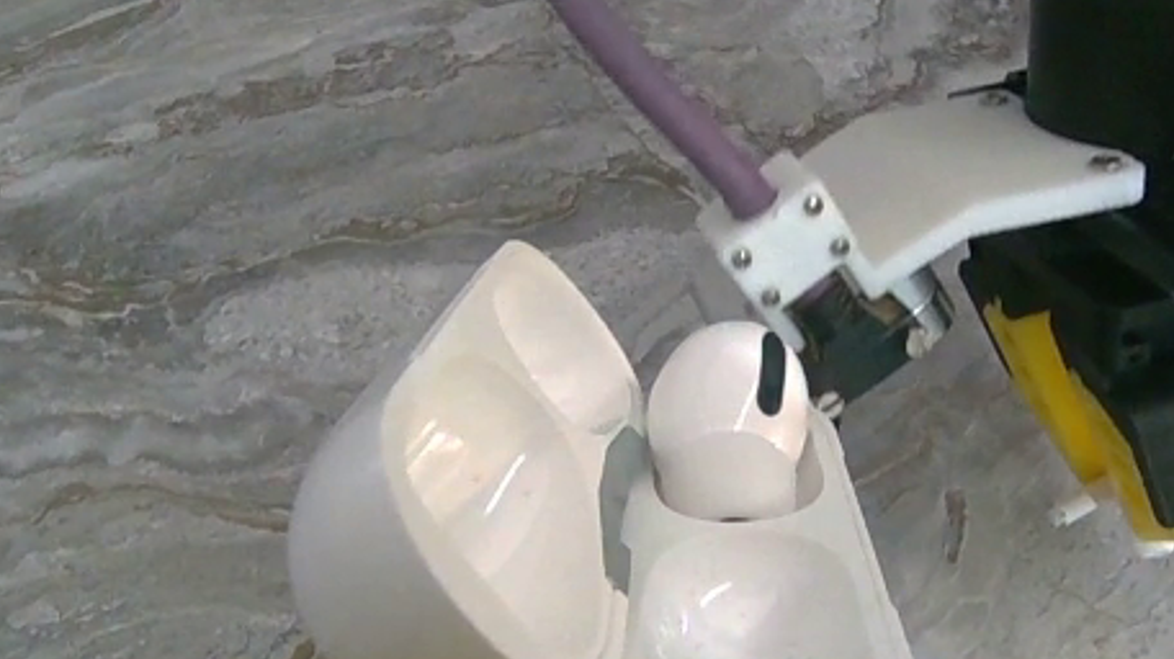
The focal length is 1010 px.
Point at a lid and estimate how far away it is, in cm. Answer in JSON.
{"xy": [454, 593], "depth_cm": 5.5}
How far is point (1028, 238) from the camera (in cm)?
19.0
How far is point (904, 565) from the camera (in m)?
0.258
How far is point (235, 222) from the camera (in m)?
0.329
